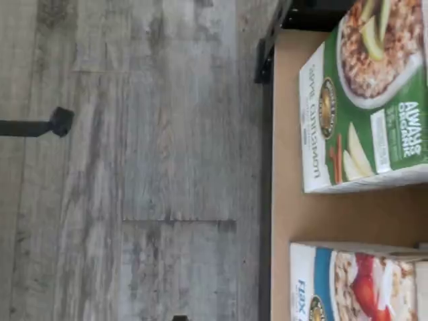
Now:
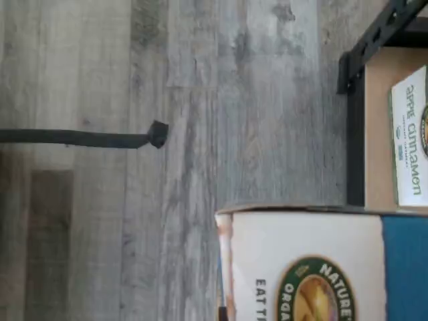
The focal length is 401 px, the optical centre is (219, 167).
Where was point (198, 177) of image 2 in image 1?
[104, 168]
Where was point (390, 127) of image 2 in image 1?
[298, 112]
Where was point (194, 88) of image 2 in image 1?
[104, 73]
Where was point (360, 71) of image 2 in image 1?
[270, 54]
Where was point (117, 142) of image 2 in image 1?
[15, 129]
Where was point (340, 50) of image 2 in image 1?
[257, 38]
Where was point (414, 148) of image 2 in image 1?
[315, 129]
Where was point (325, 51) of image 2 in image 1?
[243, 39]
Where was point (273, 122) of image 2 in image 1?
[188, 110]
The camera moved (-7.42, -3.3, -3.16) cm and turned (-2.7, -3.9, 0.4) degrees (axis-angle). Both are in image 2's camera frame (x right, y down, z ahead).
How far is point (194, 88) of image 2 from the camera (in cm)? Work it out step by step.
Match in image 1: (104, 73)
Lens distortion: small
Without the rotation = (104, 73) rotated by (2.7, 3.9, -0.4) degrees = (131, 55)
Shift in x = 131 - 194 = -63 px
Pixels from centre = 131 - 219 = -88 px
Depth = (focal length * move right - pixels from centre * move ahead) / shift = (401 * (-7.42) - (-88) * (-3.16)) / (-63) = (-2975.42 - 278.08) / (-63) = -3253.5 / (-63) = 51.6 cm
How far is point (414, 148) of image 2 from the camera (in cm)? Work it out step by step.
Match in image 1: (315, 129)
Lens distortion: small
Without the rotation = (315, 129) rotated by (2.7, 3.9, -0.4) degrees = (345, 108)
Shift in x = 345 - 414 = -69 px
Pixels from centre = 345 - 219 = 126 px
Depth = (focal length * move right - pixels from centre * move ahead) / shift = (401 * (-7.42) - 126 * (-3.16)) / (-69) = (-2975.42 - (-398.16)) / (-69) = -2577.26 / (-69) = 37.4 cm
